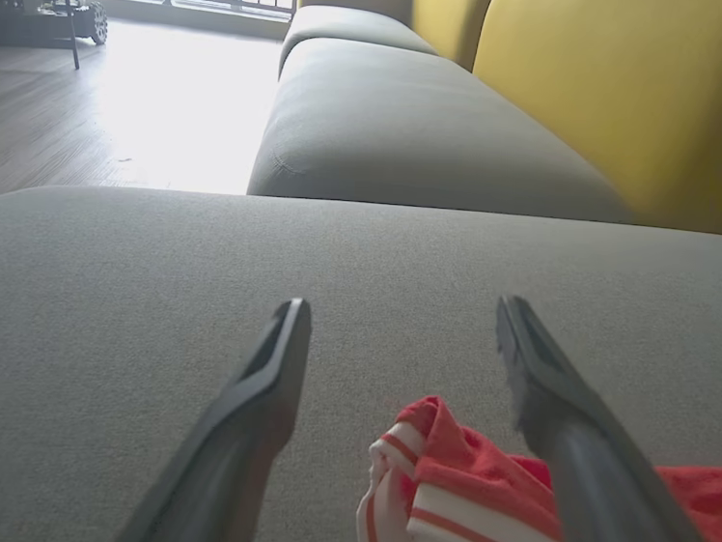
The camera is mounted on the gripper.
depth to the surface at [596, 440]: 6.9 centimetres
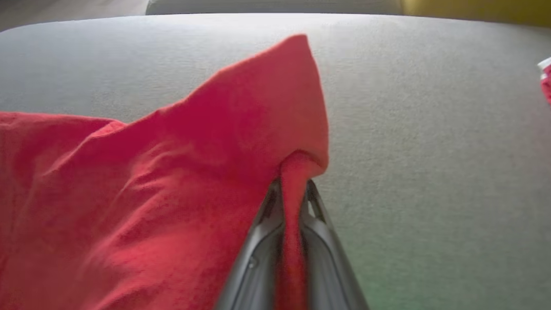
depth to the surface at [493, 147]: 16.8 centimetres
